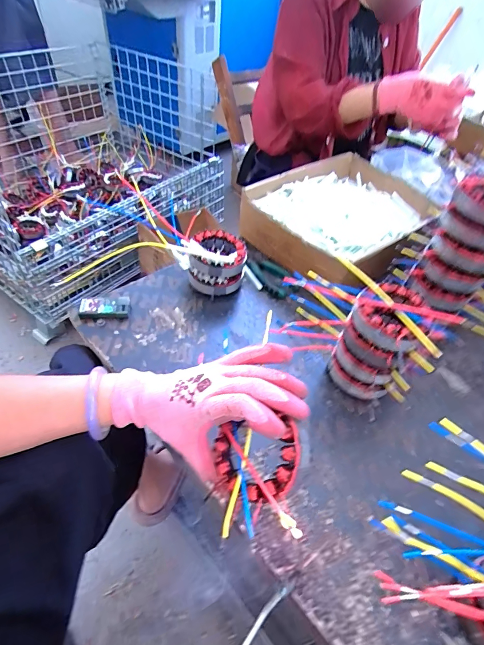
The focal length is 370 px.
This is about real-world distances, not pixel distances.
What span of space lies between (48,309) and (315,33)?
95.4 cm

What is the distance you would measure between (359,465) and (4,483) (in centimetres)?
36.4

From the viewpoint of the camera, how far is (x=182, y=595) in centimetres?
76.0

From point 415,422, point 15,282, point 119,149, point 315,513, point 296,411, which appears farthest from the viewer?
point 119,149

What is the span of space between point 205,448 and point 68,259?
2.996 ft

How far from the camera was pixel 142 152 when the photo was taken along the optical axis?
5.043ft

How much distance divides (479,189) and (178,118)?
1.24 meters

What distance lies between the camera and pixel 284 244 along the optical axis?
23.38 inches

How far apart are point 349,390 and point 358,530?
15.9cm

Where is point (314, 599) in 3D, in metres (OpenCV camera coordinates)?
(0.066, 0.250, 0.326)

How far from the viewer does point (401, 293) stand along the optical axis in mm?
439

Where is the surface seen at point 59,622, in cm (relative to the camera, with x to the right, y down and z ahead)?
(-20.7, 34.3, 41.6)

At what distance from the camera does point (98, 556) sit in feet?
2.62

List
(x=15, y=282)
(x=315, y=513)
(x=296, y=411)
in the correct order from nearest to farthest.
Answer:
(x=296, y=411) → (x=315, y=513) → (x=15, y=282)

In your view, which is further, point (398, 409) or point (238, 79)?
point (238, 79)

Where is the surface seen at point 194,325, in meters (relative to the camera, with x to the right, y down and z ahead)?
(-0.067, 0.005, 0.533)

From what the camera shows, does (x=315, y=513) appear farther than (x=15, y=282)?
No

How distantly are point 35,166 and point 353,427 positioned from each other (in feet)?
5.20

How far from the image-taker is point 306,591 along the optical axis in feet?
1.08

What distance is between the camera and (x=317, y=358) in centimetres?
51.9

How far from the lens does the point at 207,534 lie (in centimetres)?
81.7

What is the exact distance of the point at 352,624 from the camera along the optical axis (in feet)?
1.04

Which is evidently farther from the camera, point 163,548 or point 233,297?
point 163,548
